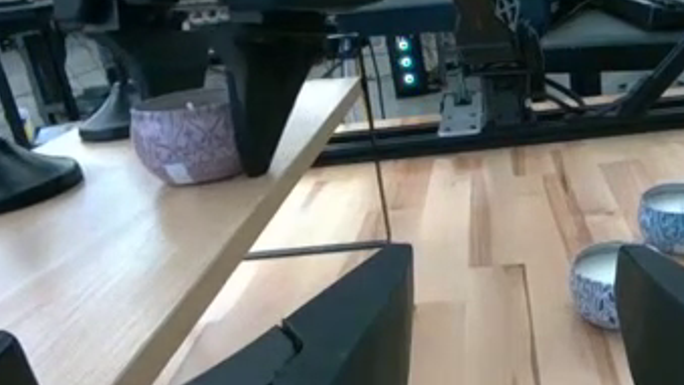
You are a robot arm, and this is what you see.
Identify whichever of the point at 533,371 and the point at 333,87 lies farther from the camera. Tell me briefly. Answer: That's the point at 333,87.
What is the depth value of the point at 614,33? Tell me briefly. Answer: Approximately 989 millimeters.
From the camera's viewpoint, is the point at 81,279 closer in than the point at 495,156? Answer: yes
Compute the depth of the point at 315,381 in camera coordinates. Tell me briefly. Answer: I'd estimate 64 millimeters.
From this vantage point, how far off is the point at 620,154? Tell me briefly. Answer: The point at 620,154 sits about 653 millimeters away.
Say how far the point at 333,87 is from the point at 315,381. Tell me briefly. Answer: roughly 445 millimeters
